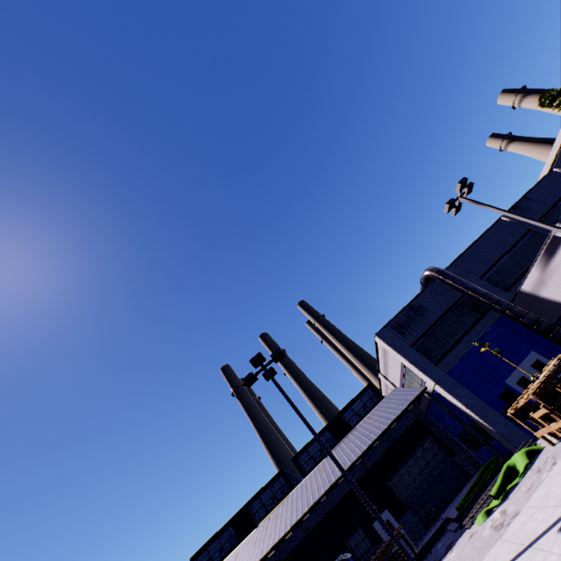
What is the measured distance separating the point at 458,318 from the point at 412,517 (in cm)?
1476

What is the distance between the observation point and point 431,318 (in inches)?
836

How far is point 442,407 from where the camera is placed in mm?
18719

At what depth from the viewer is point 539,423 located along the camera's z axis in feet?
40.2

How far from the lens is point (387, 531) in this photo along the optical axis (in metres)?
9.17

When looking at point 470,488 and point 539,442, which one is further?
point 470,488

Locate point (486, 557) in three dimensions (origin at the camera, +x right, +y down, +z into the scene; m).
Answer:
(6.40, 8.61, 8.73)

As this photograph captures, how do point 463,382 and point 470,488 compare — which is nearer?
point 470,488

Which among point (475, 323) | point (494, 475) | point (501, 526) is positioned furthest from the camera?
point (475, 323)

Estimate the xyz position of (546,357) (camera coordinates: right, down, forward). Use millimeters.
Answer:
(16672, 4807, 17578)

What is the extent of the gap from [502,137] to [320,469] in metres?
64.2

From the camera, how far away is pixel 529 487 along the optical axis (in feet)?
34.8

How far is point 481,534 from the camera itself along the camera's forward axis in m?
11.3

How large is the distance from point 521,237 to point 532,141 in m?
41.1

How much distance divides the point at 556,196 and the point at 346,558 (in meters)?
32.0

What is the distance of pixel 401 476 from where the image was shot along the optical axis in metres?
22.0

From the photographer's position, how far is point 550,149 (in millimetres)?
47125

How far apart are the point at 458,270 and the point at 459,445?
44.9 feet

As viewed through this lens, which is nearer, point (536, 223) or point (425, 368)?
point (536, 223)

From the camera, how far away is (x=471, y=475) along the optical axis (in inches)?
811

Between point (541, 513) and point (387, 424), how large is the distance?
1198 centimetres

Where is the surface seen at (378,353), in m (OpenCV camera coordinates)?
(8.44, 6.32, 24.22)

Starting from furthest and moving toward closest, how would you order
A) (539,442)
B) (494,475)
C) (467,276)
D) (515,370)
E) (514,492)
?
(467,276) → (515,370) → (494,475) → (539,442) → (514,492)
